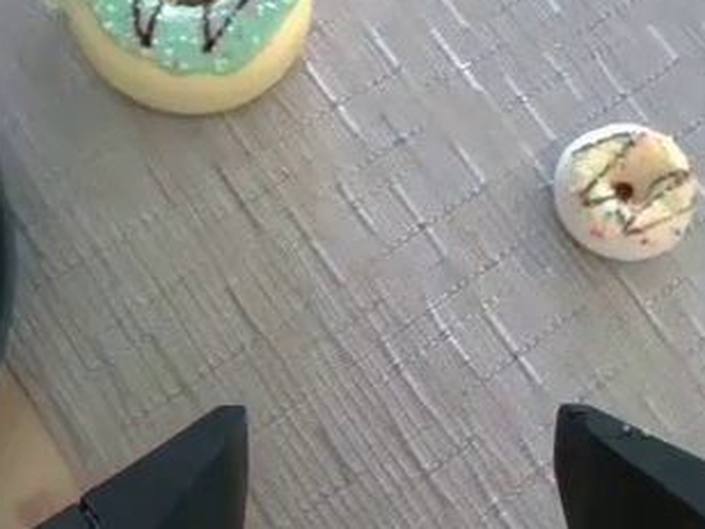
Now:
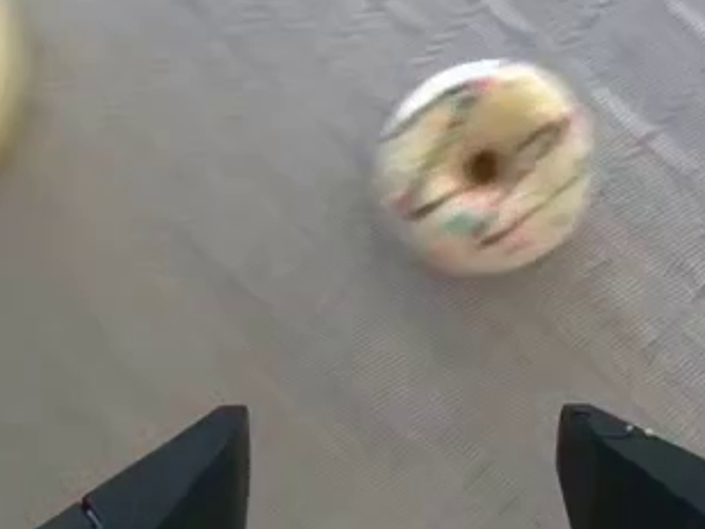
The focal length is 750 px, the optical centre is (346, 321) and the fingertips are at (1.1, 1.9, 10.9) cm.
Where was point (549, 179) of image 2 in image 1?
[674, 203]
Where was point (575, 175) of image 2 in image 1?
[689, 206]
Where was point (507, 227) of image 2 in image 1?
[645, 226]
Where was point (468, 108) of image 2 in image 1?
[629, 147]
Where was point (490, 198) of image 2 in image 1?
[634, 207]
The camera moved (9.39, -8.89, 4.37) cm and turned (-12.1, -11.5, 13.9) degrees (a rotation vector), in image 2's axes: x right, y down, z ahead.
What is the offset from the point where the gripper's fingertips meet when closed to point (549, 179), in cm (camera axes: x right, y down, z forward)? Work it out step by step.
Match in image 1: (674, 203)
Lens distortion: small
Without the rotation = (674, 203) rotated by (12.1, 11.5, -13.9) degrees = (838, -106)
Parallax in x = 838 − 549 = 289 px
Pixels from centre = 838 − 346 = 492 px
Depth = (focal length × move right − pixels from centre × move ahead) ÷ parallax = (750 × 9.39 − 492 × 4.37) ÷ 289 = (7042.5 − 2150.04) ÷ 289 = 4892.46 ÷ 289 = 16.9 cm
Right of the camera = (x − centre x) × depth ÷ focal length = (549 − 346) × 16.9 ÷ 750 = 4.6 cm
Down from the camera = (y − centre y) × depth ÷ focal length = (179 − 321) × 16.9 ÷ 750 = -3.2 cm
From the fingertips = (right, down, depth) − fingertips = (4.6, -3.2, 16.9) − (1.1, 1.9, 10.9) = (3.5, -5.1, 6.0) cm
If I closed now, would that point be between the fingertips? no
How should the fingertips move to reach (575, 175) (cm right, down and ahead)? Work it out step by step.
Match in image 1: (689, 206)
Lens distortion: small
Without the rotation = (689, 206) rotated by (12.1, 11.5, -13.9) degrees = (858, -108)
Parallax in x = 858 − 575 = 283 px
Pixels from centre = 858 − 346 = 512 px
Depth = (focal length × move right − pixels from centre × move ahead) ÷ parallax = (750 × 9.39 − 512 × 4.37) ÷ 283 = (7042.5 − 2237.44) ÷ 283 = 4805.06 ÷ 283 = 17.0 cm
Right of the camera = (x − centre x) × depth ÷ focal length = (575 − 346) × 17.0 ÷ 750 = 5.2 cm
Down from the camera = (y − centre y) × depth ÷ focal length = (175 − 321) × 17.0 ÷ 750 = -3.3 cm
From the fingertips = (right, down, depth) − fingertips = (5.2, -3.3, 17.0) − (1.1, 1.9, 10.9) = (4.1, -5.2, 6.1) cm
If I closed now, would that point be between the fingertips? no
